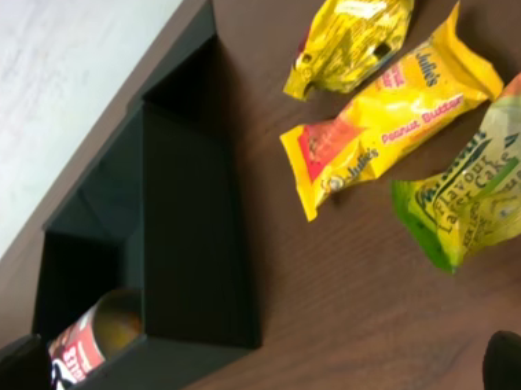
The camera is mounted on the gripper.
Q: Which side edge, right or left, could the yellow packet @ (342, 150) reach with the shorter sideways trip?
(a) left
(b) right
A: (b) right
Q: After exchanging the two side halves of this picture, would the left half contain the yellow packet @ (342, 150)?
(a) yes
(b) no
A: (a) yes
